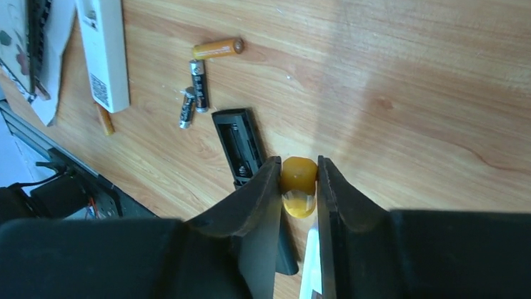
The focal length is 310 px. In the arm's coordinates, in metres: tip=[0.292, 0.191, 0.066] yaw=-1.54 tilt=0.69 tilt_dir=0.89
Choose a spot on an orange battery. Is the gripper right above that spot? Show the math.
Orange battery: pixel (226, 48)
Where the gripper would land: (286, 162)
Offset right in the image ≈ -0.076 m
Offset up in the image ≈ 0.039 m
Image right, in the arm's axes = (cos(yaw), sin(yaw)) = (cos(-1.54), sin(-1.54)) = (0.031, -1.000)
Image up, in the arm's axes = (-sin(yaw), cos(yaw)) = (1.000, 0.031)
Move = offset right * image right + offset up * image up = -0.076 * (0.031, -1.000) + 0.039 * (1.000, 0.031) = (0.037, 0.077) m
Target = tip + move = (0.292, 0.191) + (0.037, 0.077) = (0.329, 0.268) m
Distance to move = sqrt(0.037^2 + 0.077^2) = 0.085 m
Lined up (within 0.02 m)? 0.085 >= 0.02, so no
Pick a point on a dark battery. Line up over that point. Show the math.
Dark battery: pixel (197, 64)
Where the gripper would land: (286, 162)
Offset right in the image ≈ -0.112 m
Offset up in the image ≈ 0.023 m
Image right, in the arm's axes = (cos(yaw), sin(yaw)) = (cos(-1.54), sin(-1.54)) = (0.031, -1.000)
Image up, in the arm's axes = (-sin(yaw), cos(yaw)) = (1.000, 0.031)
Move = offset right * image right + offset up * image up = -0.112 * (0.031, -1.000) + 0.023 * (1.000, 0.031) = (0.020, 0.113) m
Target = tip + move = (0.292, 0.191) + (0.020, 0.113) = (0.312, 0.304) m
Distance to move = sqrt(0.020^2 + 0.113^2) = 0.115 m
Already lined up (within 0.02 m)? 0.115 >= 0.02, so no
